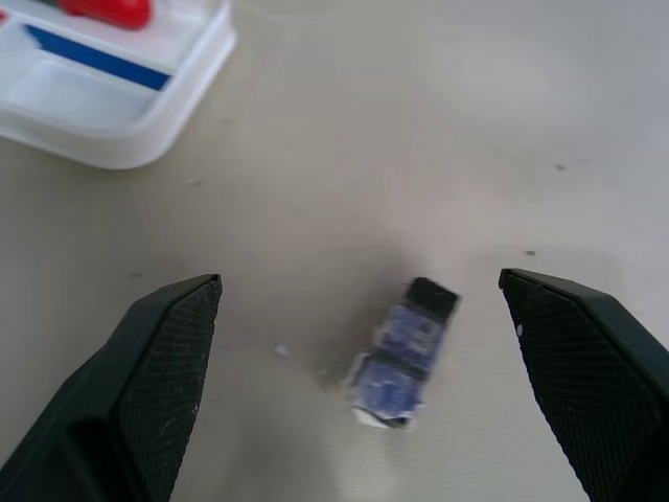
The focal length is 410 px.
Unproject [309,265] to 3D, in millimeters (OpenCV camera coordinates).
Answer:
(-6, 5, 134)

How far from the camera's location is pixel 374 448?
0.114 meters

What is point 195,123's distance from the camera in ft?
0.504

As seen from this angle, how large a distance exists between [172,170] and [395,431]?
0.366ft

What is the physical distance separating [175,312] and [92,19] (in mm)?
153

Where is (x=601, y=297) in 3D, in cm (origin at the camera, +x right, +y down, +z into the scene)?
(4.9, 0.9, 7.4)

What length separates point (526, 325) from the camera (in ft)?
0.296

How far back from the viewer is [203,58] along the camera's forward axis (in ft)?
0.504

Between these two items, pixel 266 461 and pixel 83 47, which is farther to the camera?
pixel 83 47

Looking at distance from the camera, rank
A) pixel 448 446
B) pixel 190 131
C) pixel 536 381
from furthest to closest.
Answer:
pixel 190 131, pixel 448 446, pixel 536 381

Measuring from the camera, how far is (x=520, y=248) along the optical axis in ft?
0.459

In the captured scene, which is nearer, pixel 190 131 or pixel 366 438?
pixel 366 438

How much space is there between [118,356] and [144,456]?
15 mm

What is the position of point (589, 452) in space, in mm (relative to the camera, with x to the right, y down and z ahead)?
(44, 34, 68)

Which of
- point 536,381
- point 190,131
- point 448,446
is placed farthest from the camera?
point 190,131

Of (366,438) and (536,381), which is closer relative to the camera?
(536,381)

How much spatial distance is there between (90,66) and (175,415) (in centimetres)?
14.1

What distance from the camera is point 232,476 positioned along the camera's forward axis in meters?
0.103

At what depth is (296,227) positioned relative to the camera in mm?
140

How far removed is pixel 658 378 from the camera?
0.058 meters

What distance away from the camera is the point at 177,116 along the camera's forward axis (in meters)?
0.150

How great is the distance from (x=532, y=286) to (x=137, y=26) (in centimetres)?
16.9

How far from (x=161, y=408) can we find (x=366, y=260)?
0.084 m
